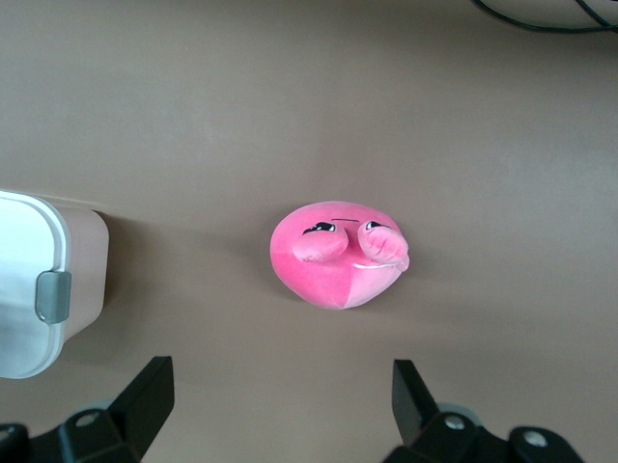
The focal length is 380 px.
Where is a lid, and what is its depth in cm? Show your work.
Position in the image: (35, 240)
Endpoints: (35, 198), (35, 373)
Size in pixels = 373 - 198 = 175 px
True size ≈ 22.1 cm
Depth = focal length · true size / size in pixels = 380 · 22.1 / 175 = 48.0 cm
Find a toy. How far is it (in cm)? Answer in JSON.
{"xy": [338, 251], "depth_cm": 39.7}
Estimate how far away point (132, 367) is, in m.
0.626
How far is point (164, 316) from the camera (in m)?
0.614
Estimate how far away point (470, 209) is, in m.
0.572
